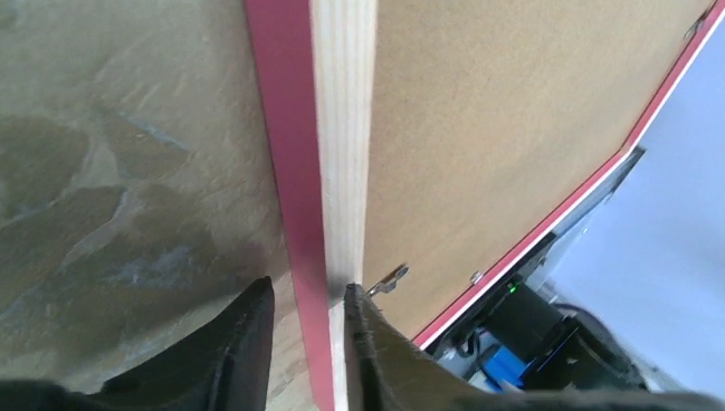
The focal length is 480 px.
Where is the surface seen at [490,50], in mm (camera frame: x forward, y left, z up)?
(141, -37, 45)

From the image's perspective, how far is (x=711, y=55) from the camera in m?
0.525

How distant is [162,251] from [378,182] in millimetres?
64

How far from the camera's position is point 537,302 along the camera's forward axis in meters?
0.465

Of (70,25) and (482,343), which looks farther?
(482,343)

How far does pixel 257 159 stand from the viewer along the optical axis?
11.4cm

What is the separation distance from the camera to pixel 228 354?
0.085 metres

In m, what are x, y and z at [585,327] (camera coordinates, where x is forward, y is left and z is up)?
(0.431, -0.196, -0.108)

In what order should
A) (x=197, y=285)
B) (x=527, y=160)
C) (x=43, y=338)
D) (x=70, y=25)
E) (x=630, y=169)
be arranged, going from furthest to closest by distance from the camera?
(x=630, y=169), (x=527, y=160), (x=197, y=285), (x=43, y=338), (x=70, y=25)

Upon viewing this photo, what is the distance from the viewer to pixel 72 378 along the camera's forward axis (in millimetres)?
115

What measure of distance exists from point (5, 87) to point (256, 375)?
76 mm

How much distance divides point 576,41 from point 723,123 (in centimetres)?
48.1

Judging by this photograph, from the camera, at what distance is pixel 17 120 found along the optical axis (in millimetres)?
69

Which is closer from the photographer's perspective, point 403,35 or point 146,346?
point 403,35

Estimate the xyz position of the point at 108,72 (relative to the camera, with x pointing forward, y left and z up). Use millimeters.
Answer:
(74, 41, 21)

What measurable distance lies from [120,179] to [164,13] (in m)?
0.032

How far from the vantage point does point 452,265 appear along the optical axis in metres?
0.268

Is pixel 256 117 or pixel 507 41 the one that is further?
pixel 507 41

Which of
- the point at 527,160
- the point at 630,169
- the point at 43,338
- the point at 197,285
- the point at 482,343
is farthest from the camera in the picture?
the point at 630,169

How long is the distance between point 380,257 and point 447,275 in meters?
0.099

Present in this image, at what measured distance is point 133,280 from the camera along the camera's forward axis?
10.9 cm

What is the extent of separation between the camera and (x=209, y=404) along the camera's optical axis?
0.220ft

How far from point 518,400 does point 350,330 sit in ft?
0.242
